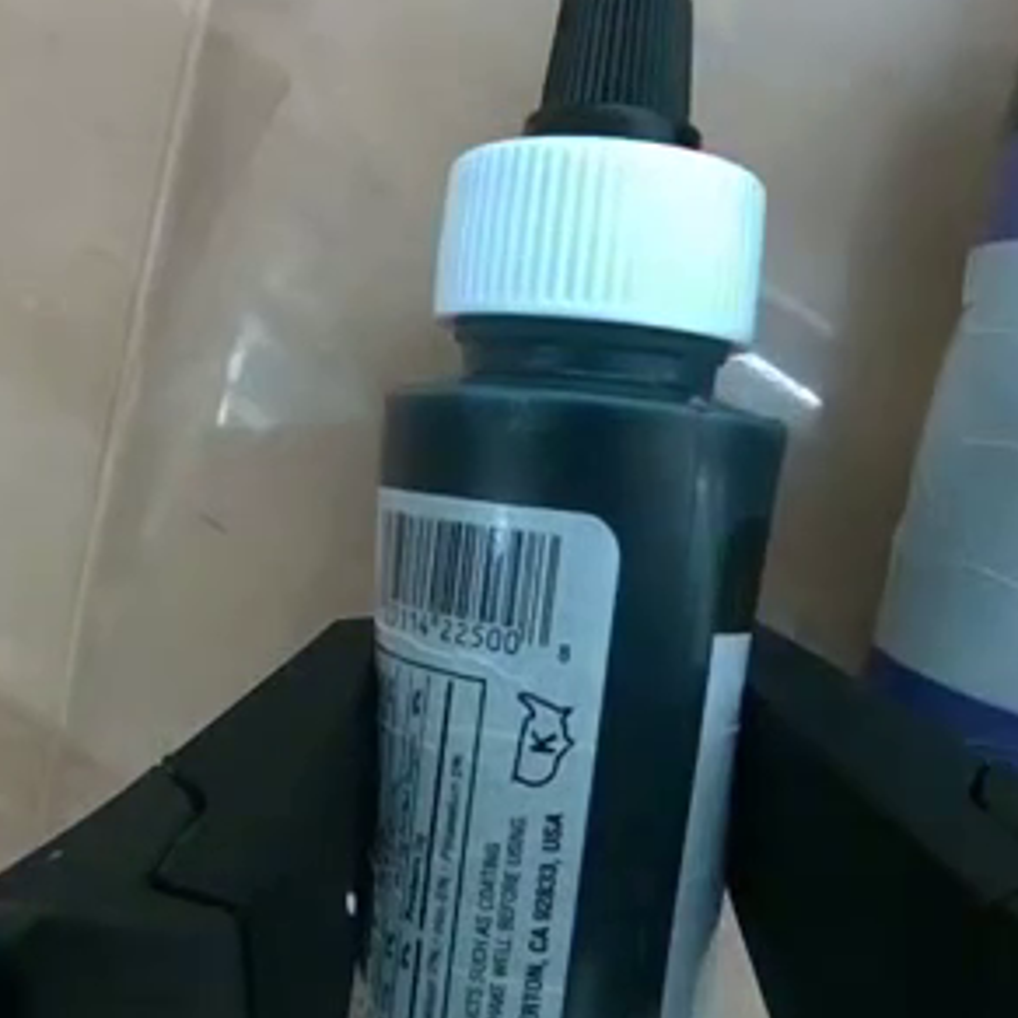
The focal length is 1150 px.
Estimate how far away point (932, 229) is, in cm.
11.7
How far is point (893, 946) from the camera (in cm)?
6.9
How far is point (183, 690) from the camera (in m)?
0.126
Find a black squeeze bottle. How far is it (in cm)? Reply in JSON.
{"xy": [578, 488], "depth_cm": 8.2}
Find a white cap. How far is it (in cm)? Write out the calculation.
Pixel: (603, 229)
Opposite edges: (446, 220), (759, 249)
Apparent span = sqrt((759 - 446)^2 + (249 - 220)^2) = 314 px
Physical span ≈ 2.4 cm
Depth = focal length * physical span / apparent span = 1150 * 2.4 / 314 = 8.8 cm
